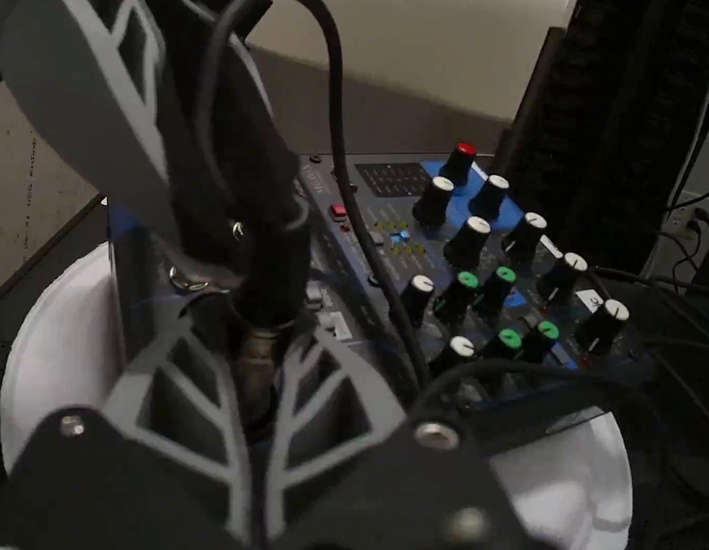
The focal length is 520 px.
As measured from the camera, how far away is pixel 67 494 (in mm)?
62

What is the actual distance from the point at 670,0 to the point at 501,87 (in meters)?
0.463

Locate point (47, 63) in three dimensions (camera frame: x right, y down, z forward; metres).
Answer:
(-0.054, -0.037, 0.077)

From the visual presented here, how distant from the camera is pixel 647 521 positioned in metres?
0.202

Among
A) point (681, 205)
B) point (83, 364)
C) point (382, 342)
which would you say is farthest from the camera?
point (681, 205)

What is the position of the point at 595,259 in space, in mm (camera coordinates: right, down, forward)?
(516, -28, 1144)

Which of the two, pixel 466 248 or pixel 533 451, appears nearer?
pixel 533 451

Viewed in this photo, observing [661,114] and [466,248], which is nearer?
[466,248]

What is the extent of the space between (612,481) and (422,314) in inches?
4.19

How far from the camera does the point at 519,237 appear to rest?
231mm

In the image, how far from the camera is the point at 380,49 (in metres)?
0.753

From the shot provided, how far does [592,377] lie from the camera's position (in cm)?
19.2

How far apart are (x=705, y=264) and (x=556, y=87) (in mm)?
560

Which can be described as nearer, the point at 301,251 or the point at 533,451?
the point at 301,251

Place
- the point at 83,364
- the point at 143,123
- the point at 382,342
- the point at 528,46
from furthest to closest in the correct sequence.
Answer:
1. the point at 528,46
2. the point at 83,364
3. the point at 382,342
4. the point at 143,123

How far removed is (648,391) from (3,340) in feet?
0.982

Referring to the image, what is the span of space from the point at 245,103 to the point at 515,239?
6.34 inches

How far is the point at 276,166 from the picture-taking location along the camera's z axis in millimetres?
103

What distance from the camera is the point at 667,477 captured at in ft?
0.736

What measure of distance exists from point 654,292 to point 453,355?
0.868 feet

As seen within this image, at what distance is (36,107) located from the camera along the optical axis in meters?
0.082

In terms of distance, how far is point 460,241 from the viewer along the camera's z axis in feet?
0.708

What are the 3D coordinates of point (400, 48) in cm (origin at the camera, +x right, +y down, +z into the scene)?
(7.8, -33.7, 74.5)
